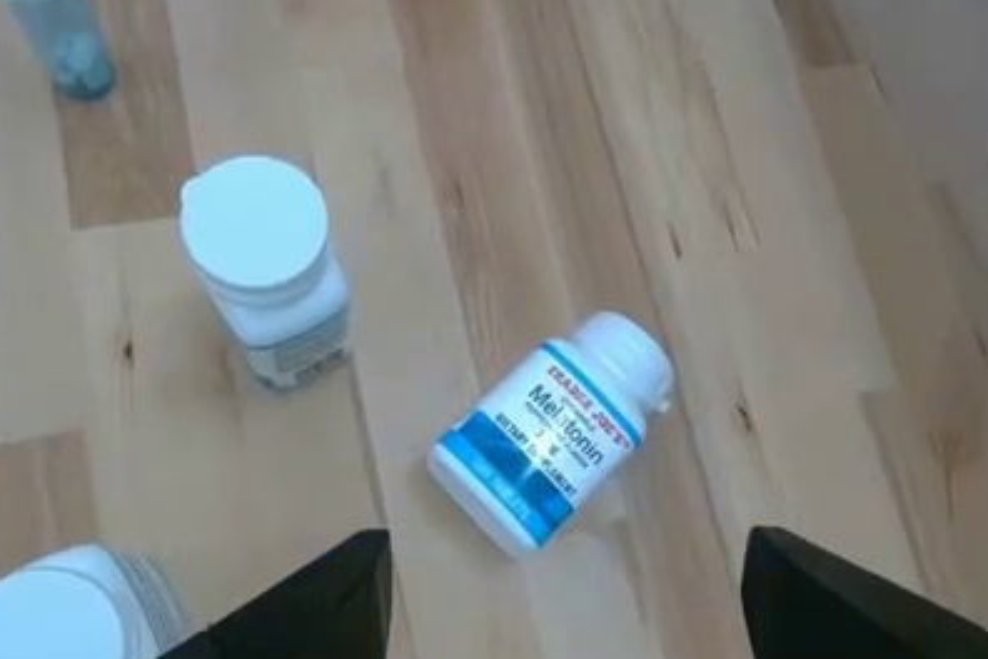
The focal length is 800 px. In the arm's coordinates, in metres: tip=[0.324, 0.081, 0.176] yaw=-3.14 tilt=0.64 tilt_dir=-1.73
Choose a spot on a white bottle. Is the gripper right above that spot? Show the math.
White bottle: at (532, 450)
Spot straight below the gripper: (467, 616)
Offset right in the image ≈ 0.018 m
Offset up in the image ≈ 0.051 m
Image right, in the arm's axes = (cos(yaw), sin(yaw)) = (cos(-3.14), sin(-3.14)) = (-1.000, -0.002)
Image up, in the arm's axes = (-sin(yaw), cos(yaw)) = (0.002, -1.000)
Move = offset right · image right + offset up · image up = 0.018 · (-1.000, -0.002) + 0.051 · (0.002, -1.000) = (-0.018, -0.051) m
Target = tip + move = (0.324, 0.081) + (-0.018, -0.051) = (0.306, 0.030) m
Length of the move = √((-0.018)² + (-0.051)²) = 0.054 m
Lined up (within 0.02 m)? 0.054 ≥ 0.02, so no
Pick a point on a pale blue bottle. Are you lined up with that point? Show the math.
Pale blue bottle: at (68, 36)
Spot straight below the gripper: (467, 616)
Offset right in the image ≈ -0.145 m
Offset up in the image ≈ 0.191 m
Image right, in the arm's axes = (cos(yaw), sin(yaw)) = (cos(-3.14), sin(-3.14)) = (-1.000, -0.002)
Image up, in the arm's axes = (-sin(yaw), cos(yaw)) = (0.002, -1.000)
Move = offset right · image right + offset up · image up = -0.145 · (-1.000, -0.002) + 0.191 · (0.002, -1.000) = (0.145, -0.191) m
Target = tip + move = (0.324, 0.081) + (0.145, -0.191) = (0.469, -0.110) m
Length of the move = √(0.145² + (-0.191)²) = 0.240 m
Lined up (within 0.02 m)? 0.240 ≥ 0.02, so no
